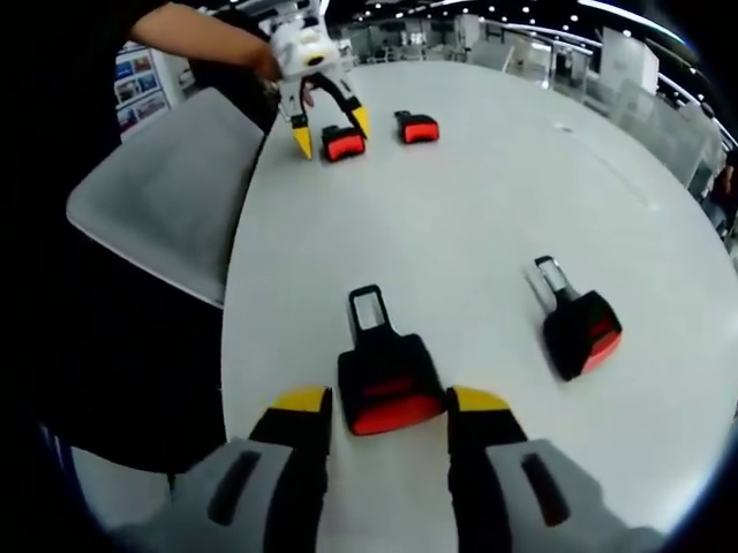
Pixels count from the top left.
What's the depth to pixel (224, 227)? 9.6 in.
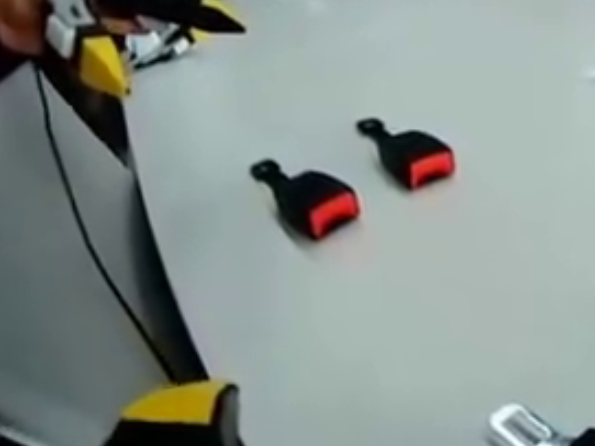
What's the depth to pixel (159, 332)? 13.5 in.
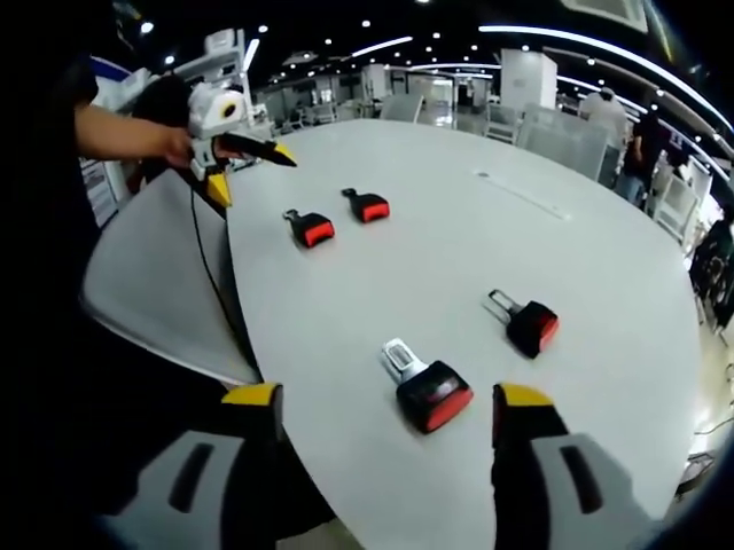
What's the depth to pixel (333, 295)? 10.9 in.
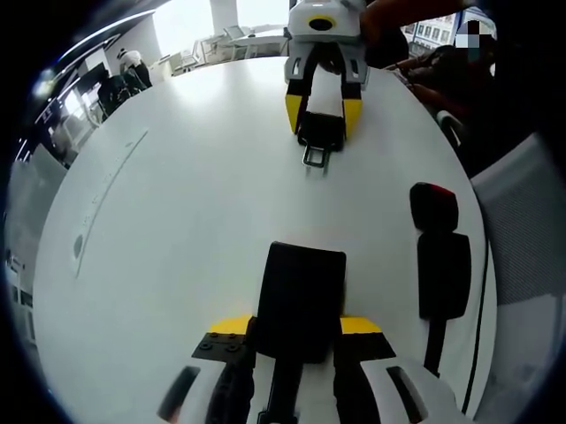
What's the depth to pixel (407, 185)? 6.9 in.
